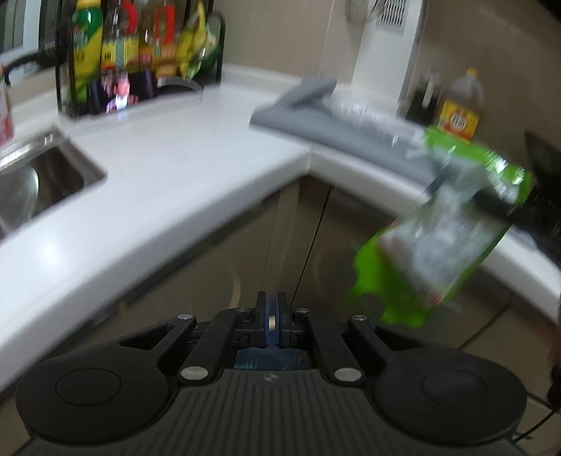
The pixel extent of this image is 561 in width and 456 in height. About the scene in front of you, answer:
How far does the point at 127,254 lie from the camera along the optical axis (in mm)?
174

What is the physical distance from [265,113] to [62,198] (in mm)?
304

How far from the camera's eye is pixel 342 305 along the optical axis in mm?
501

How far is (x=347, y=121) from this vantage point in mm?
469

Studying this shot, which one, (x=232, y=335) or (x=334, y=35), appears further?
(x=334, y=35)

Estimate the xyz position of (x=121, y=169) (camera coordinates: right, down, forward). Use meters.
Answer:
(-0.173, -0.074, 0.253)

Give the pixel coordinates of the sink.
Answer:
(45, 175)

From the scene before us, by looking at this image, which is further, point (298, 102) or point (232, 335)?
point (298, 102)

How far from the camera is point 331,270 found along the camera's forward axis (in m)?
0.474

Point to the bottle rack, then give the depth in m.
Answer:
(140, 60), 0.423 m

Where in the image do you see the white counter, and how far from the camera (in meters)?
(158,168), 0.260 meters

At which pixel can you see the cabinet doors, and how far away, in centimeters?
[245, 252], 36.4 centimeters

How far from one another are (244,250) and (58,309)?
10.09 inches

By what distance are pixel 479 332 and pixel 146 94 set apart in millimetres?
796

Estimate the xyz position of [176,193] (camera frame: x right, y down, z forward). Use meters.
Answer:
(-0.091, -0.039, 0.230)

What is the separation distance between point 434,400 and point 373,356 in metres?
0.026

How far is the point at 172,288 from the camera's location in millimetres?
261

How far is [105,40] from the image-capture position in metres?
0.329

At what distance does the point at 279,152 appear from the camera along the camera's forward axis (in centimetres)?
32.6

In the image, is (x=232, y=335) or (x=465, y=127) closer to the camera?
(x=232, y=335)

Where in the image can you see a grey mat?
[336,119]

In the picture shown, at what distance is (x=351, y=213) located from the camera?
0.391 metres
